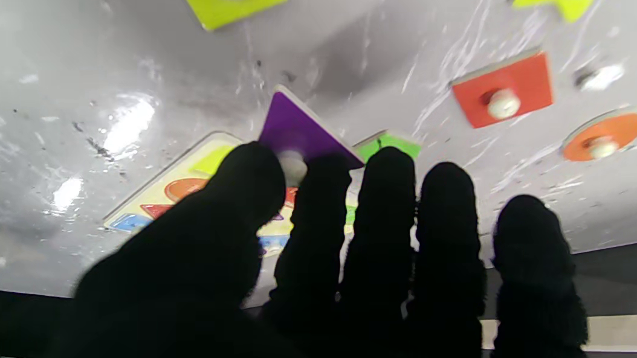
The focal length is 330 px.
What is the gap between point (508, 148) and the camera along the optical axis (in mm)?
208

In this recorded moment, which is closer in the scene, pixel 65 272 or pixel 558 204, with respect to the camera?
pixel 558 204

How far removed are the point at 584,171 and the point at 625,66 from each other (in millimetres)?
110

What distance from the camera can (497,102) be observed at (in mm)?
163

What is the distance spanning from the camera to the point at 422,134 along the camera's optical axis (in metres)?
0.196

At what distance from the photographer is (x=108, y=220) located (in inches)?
12.86

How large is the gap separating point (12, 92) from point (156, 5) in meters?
0.108

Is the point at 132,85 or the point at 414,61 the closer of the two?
the point at 414,61

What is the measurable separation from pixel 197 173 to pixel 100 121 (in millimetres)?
67

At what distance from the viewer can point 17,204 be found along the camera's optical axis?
302mm

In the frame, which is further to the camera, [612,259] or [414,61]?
[612,259]

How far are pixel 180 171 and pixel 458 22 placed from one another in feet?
0.645

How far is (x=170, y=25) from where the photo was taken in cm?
14.0

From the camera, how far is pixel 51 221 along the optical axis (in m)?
0.334

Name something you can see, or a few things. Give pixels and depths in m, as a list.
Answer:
- red square [500, 83]: 0.158 m

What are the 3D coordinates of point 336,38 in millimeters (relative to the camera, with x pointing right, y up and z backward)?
(8, 60, -142)

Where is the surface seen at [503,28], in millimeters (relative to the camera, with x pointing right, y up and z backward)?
(76, 62, -133)

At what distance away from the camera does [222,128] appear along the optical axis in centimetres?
19.8
